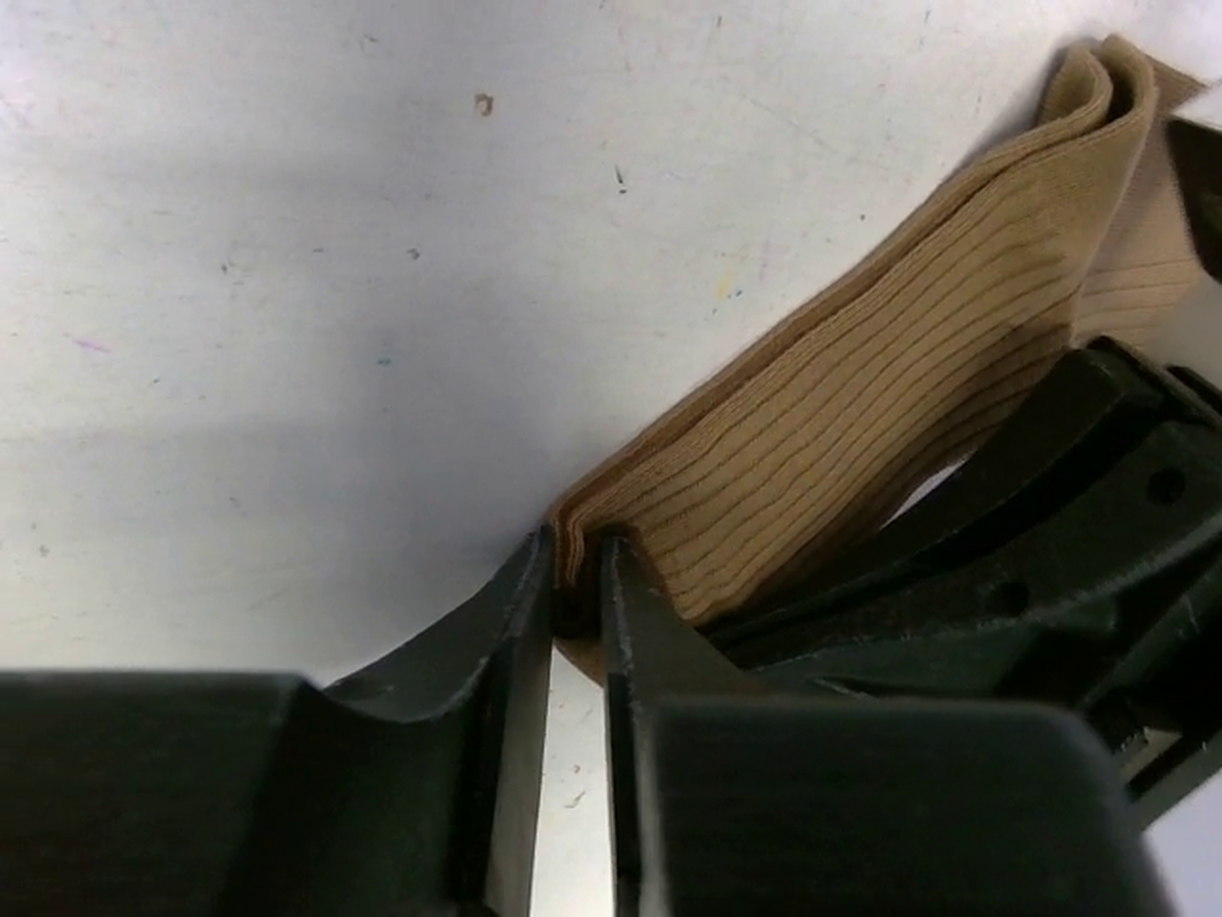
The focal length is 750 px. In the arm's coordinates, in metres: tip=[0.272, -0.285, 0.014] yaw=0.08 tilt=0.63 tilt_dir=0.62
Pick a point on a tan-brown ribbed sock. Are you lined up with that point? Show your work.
Tan-brown ribbed sock: at (791, 453)
Spot straight below the gripper: (575, 548)
Gap right in the image: about 0.053 m
Gap up in the image: about 0.008 m
Image right, in the arm's axes = (cos(yaw), sin(yaw)) = (cos(0.08), sin(0.08)) = (0.997, 0.080)
Image up, in the arm's axes = (-sin(yaw), cos(yaw)) = (-0.080, 0.997)
Move = gap right * image right + gap up * image up = 0.053 * (0.997, 0.080) + 0.008 * (-0.080, 0.997) = (0.052, 0.012) m
Goal = tip + move = (0.272, -0.285) + (0.052, 0.012) = (0.324, -0.273) m
Distance to move = sqrt(0.052^2 + 0.012^2) = 0.053 m
Lined up (within 0.02 m)? 0.053 >= 0.02, so no
